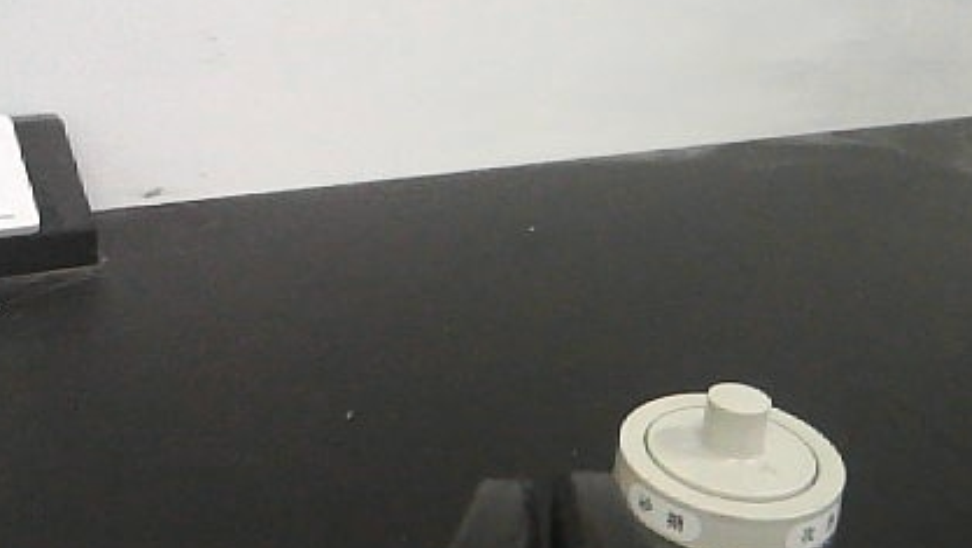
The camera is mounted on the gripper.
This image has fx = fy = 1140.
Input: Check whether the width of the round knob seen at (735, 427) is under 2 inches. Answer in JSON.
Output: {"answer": true}
